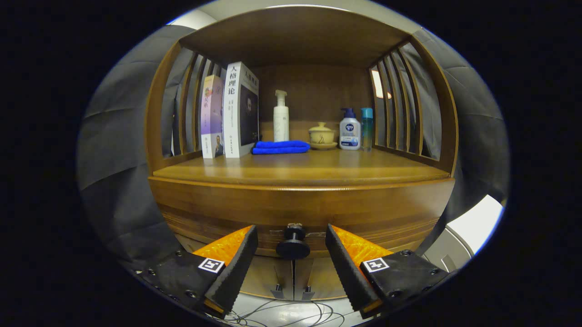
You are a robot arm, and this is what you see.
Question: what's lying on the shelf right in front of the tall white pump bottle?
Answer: a folded blue cloth

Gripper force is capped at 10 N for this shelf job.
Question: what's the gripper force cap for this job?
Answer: The gripper force is capped at 10 N.

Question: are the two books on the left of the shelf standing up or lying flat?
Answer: Both books are standing upright.

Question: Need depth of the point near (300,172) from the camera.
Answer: The camera is 19.3 cm from the point near (300,172).

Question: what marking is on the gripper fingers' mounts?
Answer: Each one has a black and white square tag that looks like a fiducial marker.

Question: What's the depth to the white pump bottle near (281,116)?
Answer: That's 38.1 cm.

